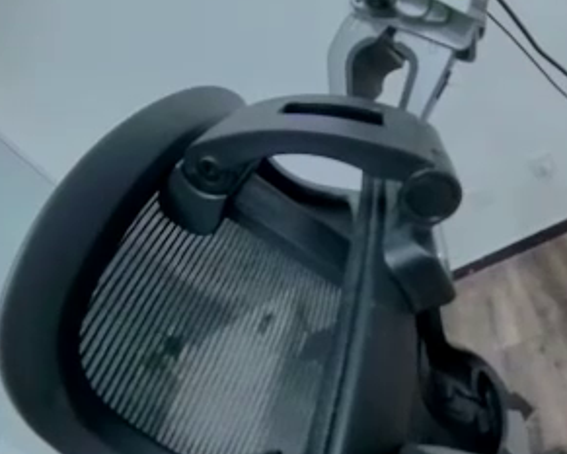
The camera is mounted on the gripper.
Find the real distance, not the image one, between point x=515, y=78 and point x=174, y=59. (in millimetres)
~1100 mm.
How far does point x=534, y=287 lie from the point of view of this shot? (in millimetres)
~893 mm.
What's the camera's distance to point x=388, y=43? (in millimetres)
~254 mm.
